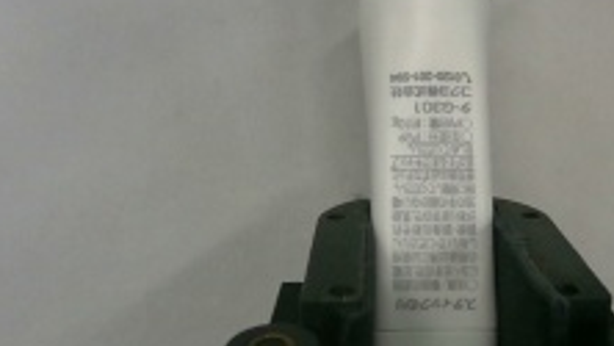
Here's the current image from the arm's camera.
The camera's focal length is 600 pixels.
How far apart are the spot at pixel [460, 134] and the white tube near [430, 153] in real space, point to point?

0.005m

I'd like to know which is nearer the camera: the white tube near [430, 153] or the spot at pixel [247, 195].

The white tube near [430, 153]

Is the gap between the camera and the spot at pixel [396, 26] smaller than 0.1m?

Yes

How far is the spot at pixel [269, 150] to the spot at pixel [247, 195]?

0.011m

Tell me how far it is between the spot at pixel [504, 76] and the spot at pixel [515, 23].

0.015m

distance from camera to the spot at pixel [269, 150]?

0.128m

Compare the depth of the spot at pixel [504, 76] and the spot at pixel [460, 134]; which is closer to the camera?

The spot at pixel [460, 134]

